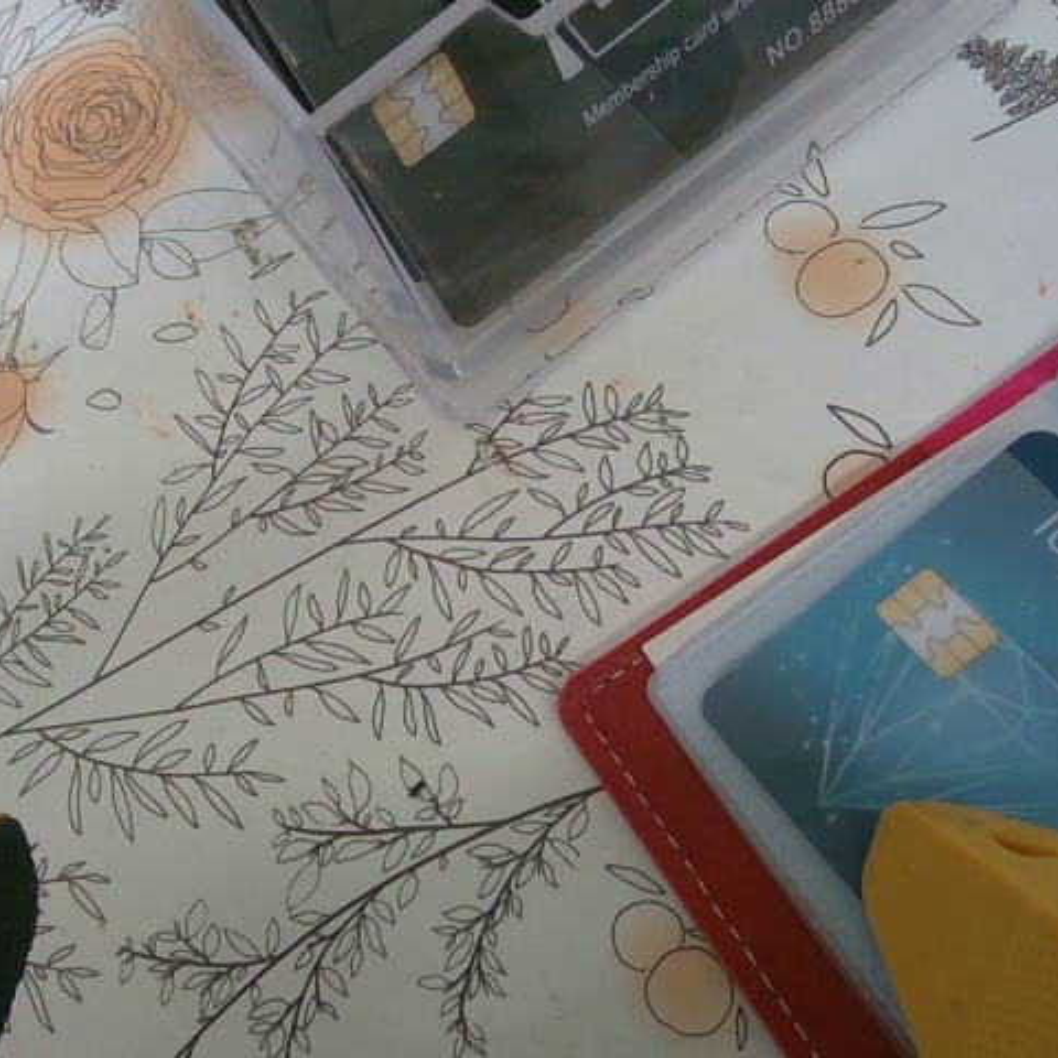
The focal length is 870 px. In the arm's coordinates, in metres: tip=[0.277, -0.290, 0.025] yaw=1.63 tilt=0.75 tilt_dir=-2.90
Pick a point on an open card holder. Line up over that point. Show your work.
Open card holder: pixel (682, 827)
Where the gripper would land: (474, 842)
Error right in the image ≈ 0.026 m
Error up in the image ≈ 0.001 m
Image right, in the arm's axes = (cos(yaw), sin(yaw)) = (cos(1.63), sin(1.63)) = (-0.059, 0.998)
Image up, in the arm's axes = (-sin(yaw), cos(yaw)) = (-0.998, -0.059)
Move = error right × image right + error up × image up = 0.026 × (-0.059, 0.998) + 0.001 × (-0.998, -0.059) = (-0.003, 0.026) m
New position = tip + move = (0.277, -0.290) + (-0.003, 0.026) = (0.274, -0.264) m
Length of the move = √((-0.003)² + 0.026²) = 0.026 m
Lined up to begin with (within 0.02 m)? 0.026 ≥ 0.02, so no
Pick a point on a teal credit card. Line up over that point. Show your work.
Teal credit card: pixel (968, 686)
Where the gripper would land: (474, 842)
Error right in the image ≈ 0.058 m
Error up in the image ≈ 0.017 m
Image right, in the arm's axes = (cos(yaw), sin(yaw)) = (cos(1.63), sin(1.63)) = (-0.059, 0.998)
Image up, in the arm's axes = (-sin(yaw), cos(yaw)) = (-0.998, -0.059)
Move = error right × image right + error up × image up = 0.058 × (-0.059, 0.998) + 0.017 × (-0.998, -0.059) = (-0.020, 0.057) m
New position = tip + move = (0.277, -0.290) + (-0.020, 0.057) = (0.257, -0.233) m
Length of the move = √((-0.020)² + 0.057²) = 0.060 m
Lined up to begin with (within 0.02 m)? 0.060 ≥ 0.02, so no
